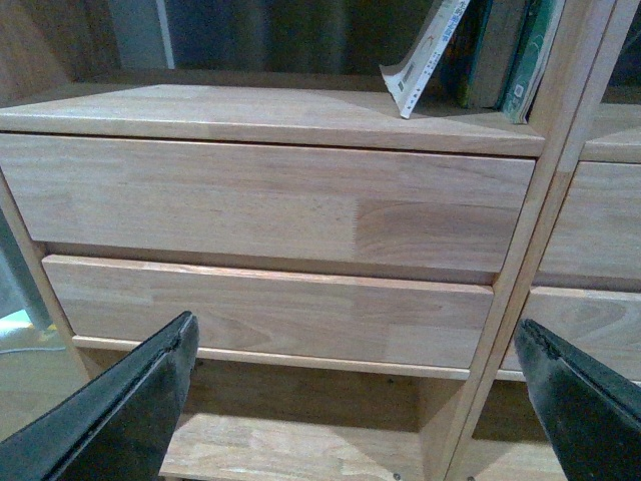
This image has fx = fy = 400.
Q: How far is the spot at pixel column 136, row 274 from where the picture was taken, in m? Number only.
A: 0.499
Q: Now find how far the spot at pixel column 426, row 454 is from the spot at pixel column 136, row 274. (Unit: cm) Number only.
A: 64.1
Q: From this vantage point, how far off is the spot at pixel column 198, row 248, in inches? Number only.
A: 18.5
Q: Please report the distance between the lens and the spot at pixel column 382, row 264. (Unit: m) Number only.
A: 0.463
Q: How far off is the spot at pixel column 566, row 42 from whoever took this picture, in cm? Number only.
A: 33.9
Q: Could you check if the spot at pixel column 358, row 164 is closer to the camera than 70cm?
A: Yes.
